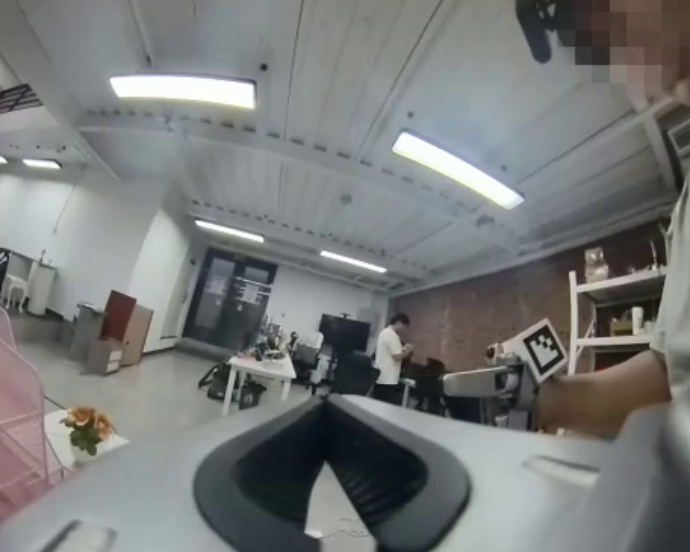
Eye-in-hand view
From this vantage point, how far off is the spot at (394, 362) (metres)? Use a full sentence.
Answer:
From the lens, the spot at (394, 362) is about 2.771 m away.
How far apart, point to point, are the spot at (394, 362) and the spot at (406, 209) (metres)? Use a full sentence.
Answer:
The actual distance between the spot at (394, 362) and the spot at (406, 209) is close to 1.951 m.
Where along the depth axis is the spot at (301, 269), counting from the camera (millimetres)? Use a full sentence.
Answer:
The estimated depth of the spot at (301, 269) from the camera is 4900 mm.
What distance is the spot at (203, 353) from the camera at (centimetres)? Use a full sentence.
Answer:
From the viewpoint of this photo, the spot at (203, 353) is 406.6 cm away.
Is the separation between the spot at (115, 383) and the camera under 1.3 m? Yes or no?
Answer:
No
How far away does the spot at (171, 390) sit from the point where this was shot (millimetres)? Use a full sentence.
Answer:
From where the picture was taken, the spot at (171, 390) is about 2158 mm away.
